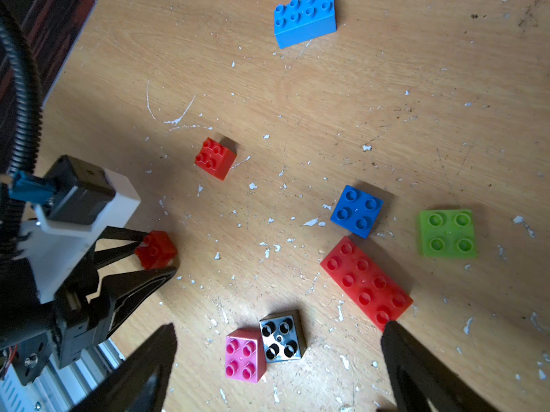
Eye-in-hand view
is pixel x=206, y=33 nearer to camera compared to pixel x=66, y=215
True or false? False
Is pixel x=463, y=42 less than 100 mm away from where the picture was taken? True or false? False
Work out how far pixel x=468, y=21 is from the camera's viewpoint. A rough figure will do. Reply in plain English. 203 mm, roughly.
